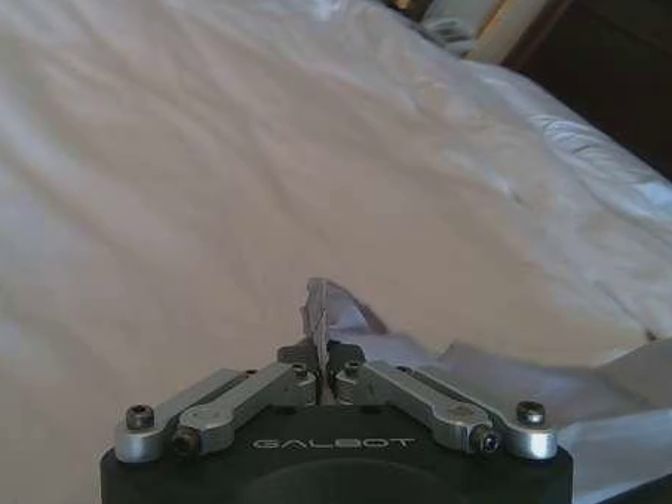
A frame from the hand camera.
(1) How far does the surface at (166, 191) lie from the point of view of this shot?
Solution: 419 millimeters.
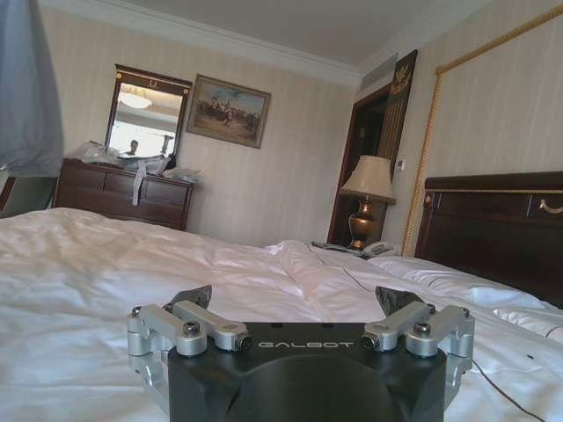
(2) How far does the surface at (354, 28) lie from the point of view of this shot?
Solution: 3121 millimeters.
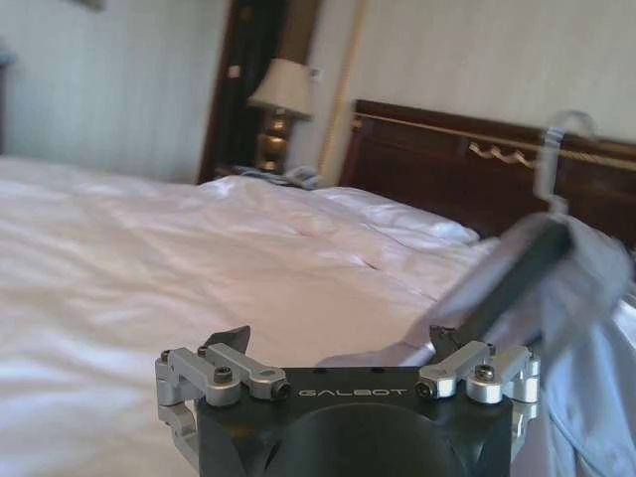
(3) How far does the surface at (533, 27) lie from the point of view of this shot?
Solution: 1806 millimeters.
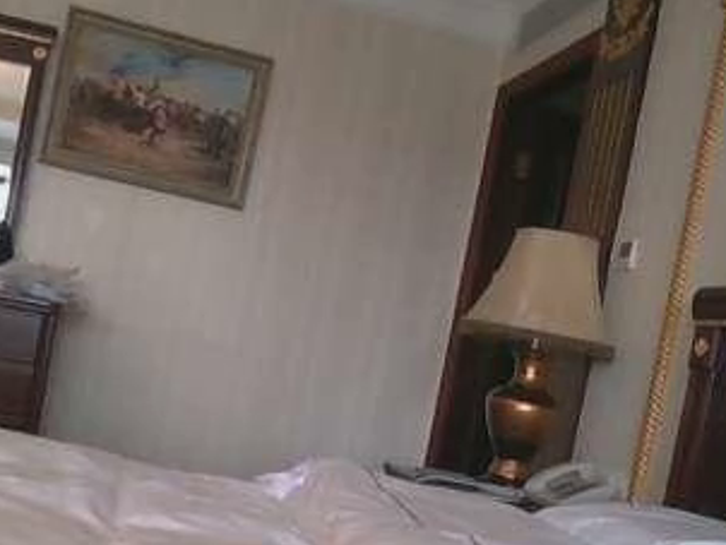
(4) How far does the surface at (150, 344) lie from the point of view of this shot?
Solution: 3712 millimeters.
